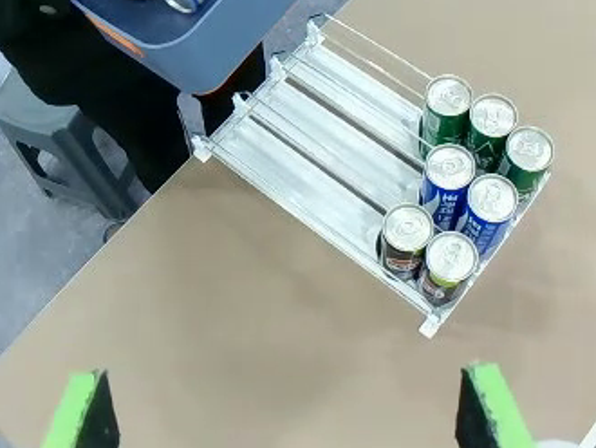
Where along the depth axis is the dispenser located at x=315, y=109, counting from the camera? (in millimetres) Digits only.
838
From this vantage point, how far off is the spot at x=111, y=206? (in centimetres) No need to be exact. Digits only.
172
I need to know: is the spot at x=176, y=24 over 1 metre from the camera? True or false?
false
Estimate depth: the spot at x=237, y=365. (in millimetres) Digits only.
737
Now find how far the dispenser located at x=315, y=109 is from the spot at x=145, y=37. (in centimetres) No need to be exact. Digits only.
28
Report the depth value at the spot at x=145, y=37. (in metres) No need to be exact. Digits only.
0.63
